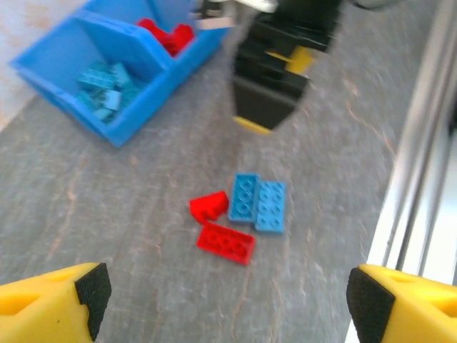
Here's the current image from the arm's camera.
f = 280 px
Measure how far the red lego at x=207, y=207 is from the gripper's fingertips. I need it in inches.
approx. 10.0 inches
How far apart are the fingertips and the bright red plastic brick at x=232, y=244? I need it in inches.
approx. 9.6 inches
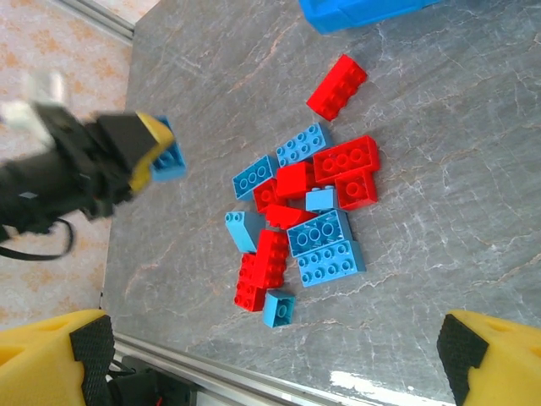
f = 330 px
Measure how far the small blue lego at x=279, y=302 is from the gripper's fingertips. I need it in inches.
approx. 10.9 inches
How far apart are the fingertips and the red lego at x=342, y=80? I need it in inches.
approx. 11.9 inches
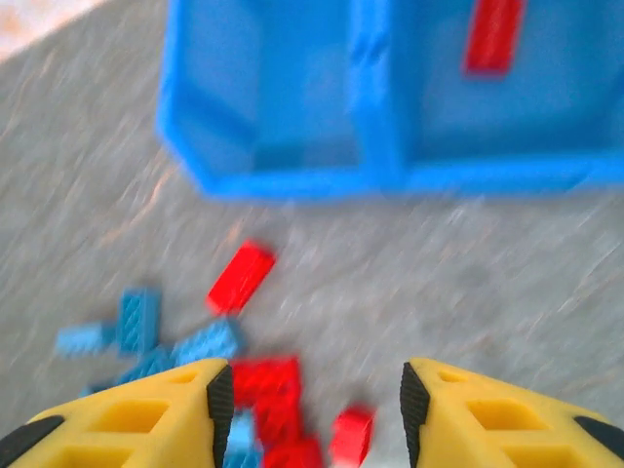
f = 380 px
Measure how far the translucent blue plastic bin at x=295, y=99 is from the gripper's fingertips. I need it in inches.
approx. 11.9 inches
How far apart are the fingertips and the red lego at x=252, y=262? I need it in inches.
approx. 9.0 inches
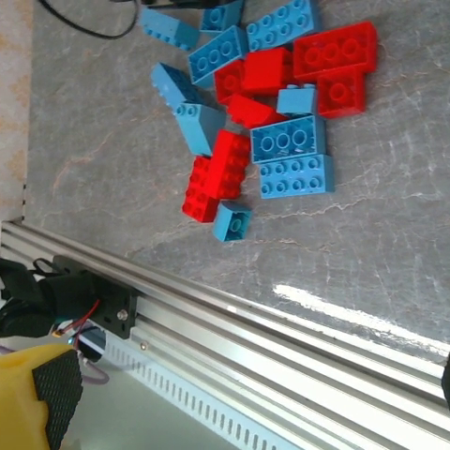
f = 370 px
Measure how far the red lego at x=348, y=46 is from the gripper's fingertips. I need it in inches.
approx. 10.4 inches
